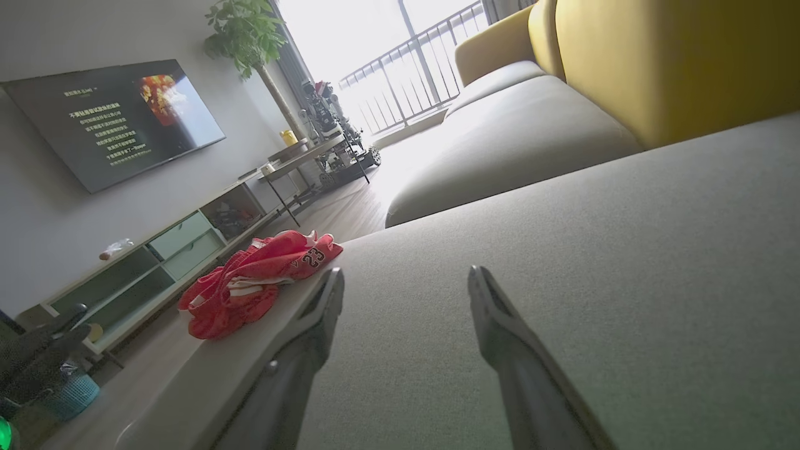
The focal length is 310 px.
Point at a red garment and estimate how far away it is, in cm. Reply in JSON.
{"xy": [232, 295], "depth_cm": 46.6}
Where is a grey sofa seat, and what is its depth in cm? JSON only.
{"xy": [529, 135], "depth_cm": 70.3}
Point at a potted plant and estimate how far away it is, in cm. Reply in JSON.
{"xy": [245, 39], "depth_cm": 296.5}
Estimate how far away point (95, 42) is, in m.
2.046
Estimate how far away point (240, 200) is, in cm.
253.8
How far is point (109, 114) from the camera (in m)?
1.985
